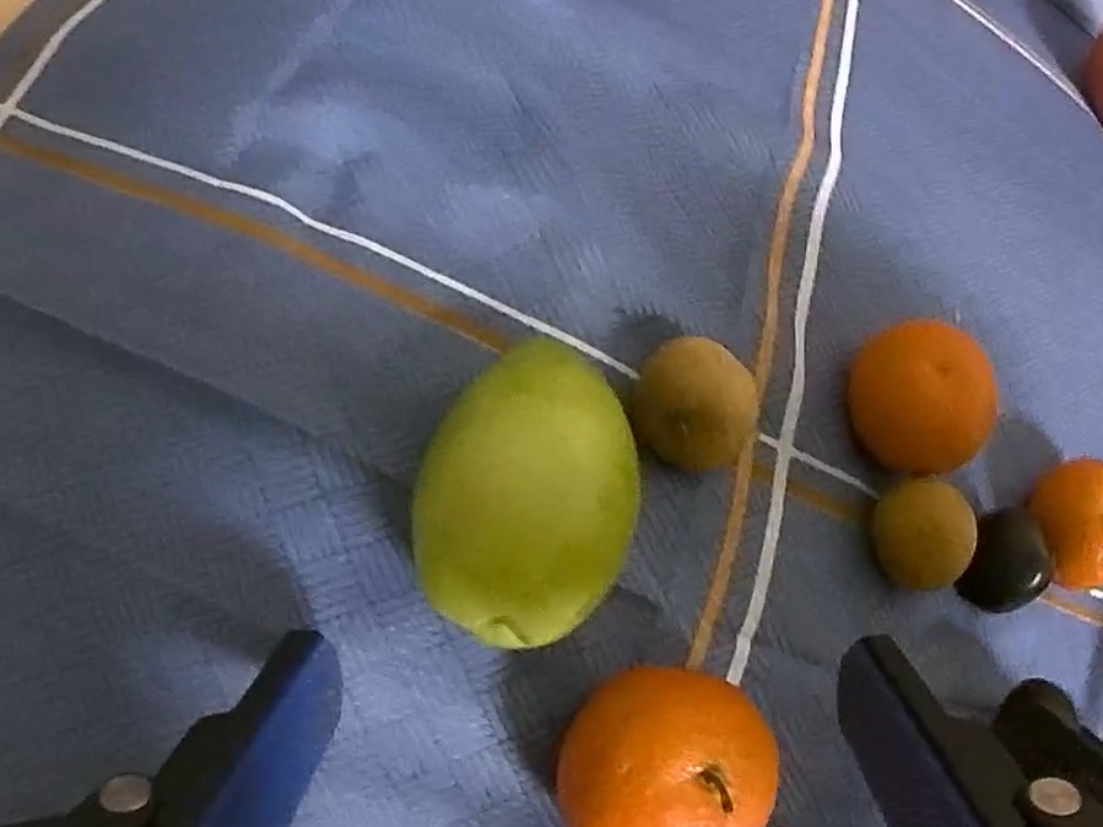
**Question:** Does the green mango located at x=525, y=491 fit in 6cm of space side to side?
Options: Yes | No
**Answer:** Yes

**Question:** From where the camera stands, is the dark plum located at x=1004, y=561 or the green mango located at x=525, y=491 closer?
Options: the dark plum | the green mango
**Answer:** the green mango

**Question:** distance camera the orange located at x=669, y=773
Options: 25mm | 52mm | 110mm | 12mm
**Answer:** 110mm

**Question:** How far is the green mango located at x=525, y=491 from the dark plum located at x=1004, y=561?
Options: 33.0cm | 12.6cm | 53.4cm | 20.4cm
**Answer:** 12.6cm

